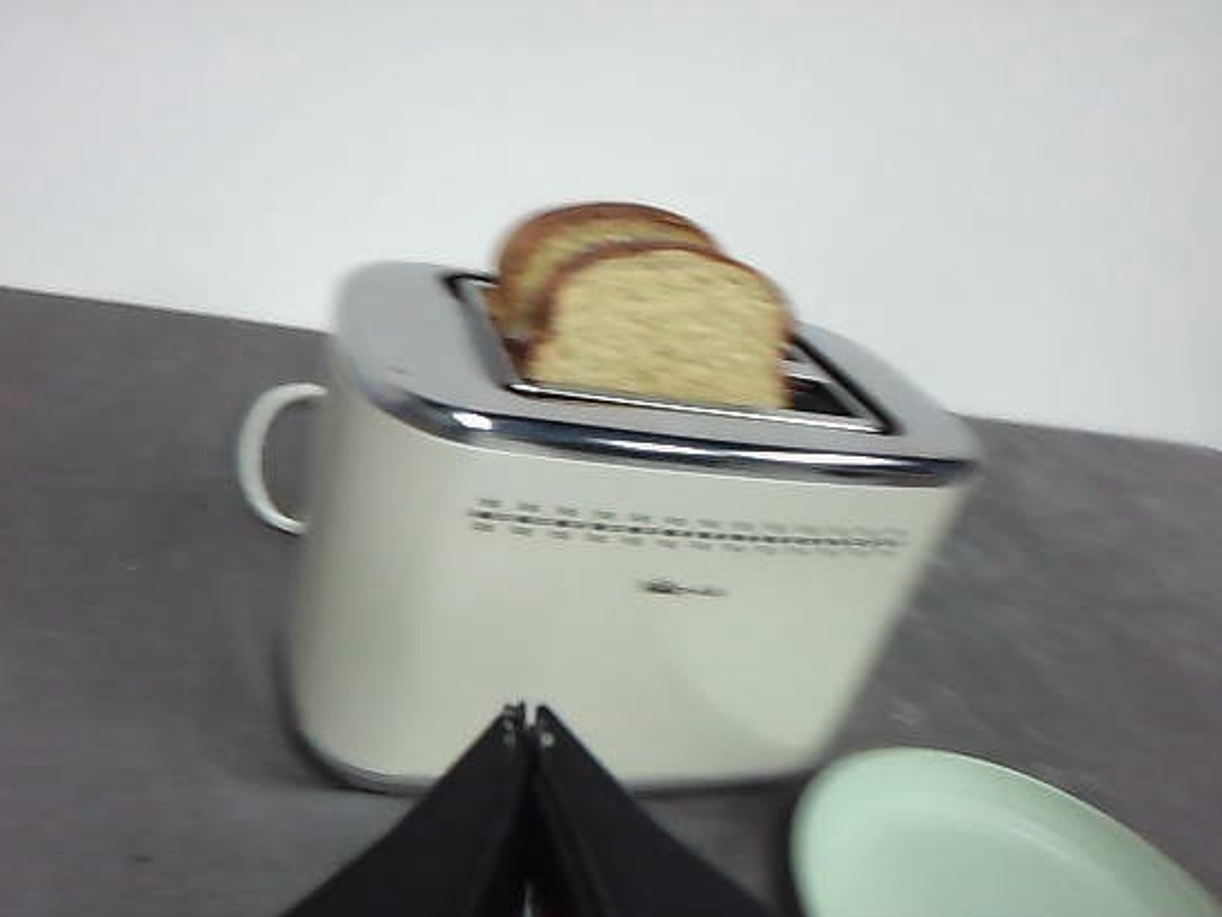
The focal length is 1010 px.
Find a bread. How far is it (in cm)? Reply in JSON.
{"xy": [675, 321], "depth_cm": 36.8}
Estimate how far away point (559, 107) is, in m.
0.76
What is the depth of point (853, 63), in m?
0.79
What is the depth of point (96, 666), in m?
0.44
